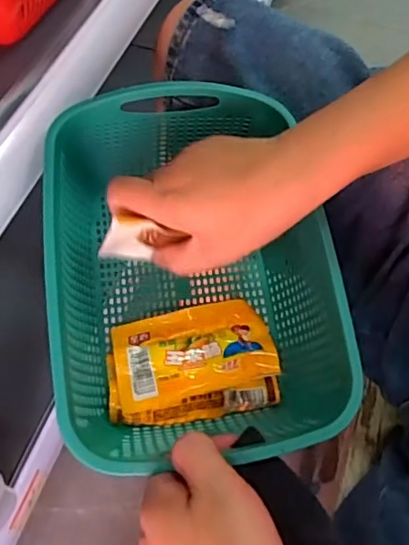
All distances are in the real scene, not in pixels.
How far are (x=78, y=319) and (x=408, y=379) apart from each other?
0.257 metres

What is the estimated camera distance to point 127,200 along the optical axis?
0.343 meters

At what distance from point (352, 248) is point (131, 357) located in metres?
0.202

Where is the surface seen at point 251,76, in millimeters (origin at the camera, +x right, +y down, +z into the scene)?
(38, -165, 426)

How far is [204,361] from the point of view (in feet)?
1.302

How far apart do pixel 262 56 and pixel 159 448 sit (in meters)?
0.307

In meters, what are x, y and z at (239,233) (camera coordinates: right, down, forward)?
(0.021, -0.027, 0.334)

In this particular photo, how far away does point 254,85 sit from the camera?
16.89 inches

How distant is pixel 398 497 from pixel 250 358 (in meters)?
0.138

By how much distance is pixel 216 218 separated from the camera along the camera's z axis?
32.7cm

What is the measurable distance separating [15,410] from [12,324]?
94 mm

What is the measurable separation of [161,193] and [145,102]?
0.093 metres

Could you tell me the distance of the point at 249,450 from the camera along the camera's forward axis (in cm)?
31.2

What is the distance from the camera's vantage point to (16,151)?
1.195 feet

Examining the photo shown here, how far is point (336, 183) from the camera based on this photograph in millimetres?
329

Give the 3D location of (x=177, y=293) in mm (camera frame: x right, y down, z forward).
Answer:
(-23, 14, 436)

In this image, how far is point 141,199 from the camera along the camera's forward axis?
0.338 meters

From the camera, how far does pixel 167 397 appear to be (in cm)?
38.6
